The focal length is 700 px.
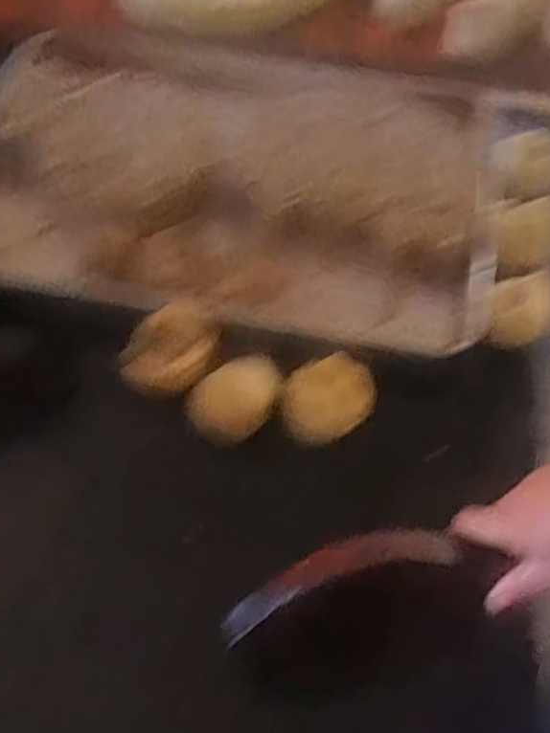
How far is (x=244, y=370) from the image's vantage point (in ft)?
2.259

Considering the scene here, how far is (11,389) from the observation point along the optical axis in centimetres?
84.9

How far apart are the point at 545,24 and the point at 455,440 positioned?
576 millimetres

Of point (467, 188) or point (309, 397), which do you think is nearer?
point (309, 397)

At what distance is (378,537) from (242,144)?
557 mm

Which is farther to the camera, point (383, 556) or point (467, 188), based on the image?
point (467, 188)

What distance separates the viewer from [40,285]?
0.757m

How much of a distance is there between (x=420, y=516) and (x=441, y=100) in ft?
1.705

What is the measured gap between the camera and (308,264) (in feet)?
2.635

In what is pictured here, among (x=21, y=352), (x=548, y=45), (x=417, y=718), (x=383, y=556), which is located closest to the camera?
(x=383, y=556)

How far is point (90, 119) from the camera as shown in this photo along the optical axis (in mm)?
891

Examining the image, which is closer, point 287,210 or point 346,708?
point 346,708

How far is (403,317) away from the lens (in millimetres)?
772

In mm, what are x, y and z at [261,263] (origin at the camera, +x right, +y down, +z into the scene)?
(-14, -114, 802)

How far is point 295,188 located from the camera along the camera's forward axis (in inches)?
32.26

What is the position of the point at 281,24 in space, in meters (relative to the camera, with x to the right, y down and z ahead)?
(0.012, -0.490, 1.063)

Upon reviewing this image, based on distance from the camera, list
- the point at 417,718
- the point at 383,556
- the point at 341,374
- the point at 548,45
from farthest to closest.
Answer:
the point at 548,45 → the point at 341,374 → the point at 417,718 → the point at 383,556

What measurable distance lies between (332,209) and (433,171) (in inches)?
4.85

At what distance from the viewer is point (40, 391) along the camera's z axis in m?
0.854

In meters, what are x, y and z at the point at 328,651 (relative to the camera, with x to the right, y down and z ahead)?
(0.047, 0.252, 0.596)

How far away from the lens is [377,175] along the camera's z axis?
0.809 meters

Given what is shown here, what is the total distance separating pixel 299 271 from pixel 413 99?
10.55 inches

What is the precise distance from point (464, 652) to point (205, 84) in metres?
0.730
